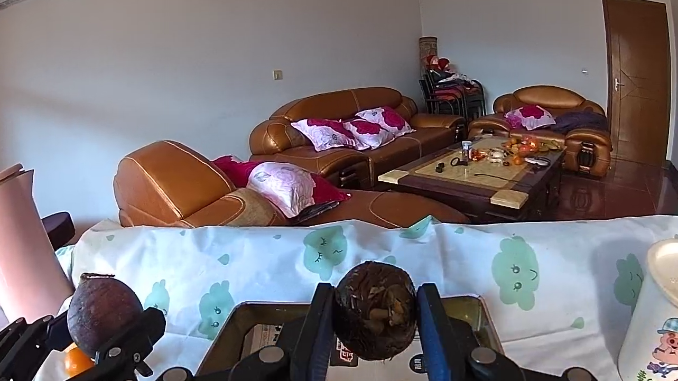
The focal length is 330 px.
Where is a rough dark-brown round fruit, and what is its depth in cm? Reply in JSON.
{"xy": [374, 316], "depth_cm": 10.5}
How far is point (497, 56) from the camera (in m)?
3.740
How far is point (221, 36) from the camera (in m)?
2.161
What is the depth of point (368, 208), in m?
1.483
